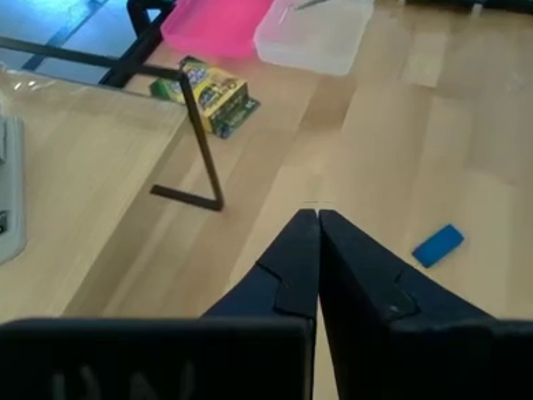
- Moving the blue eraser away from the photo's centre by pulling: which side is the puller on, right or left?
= right
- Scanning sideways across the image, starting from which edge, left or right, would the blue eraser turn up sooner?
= right
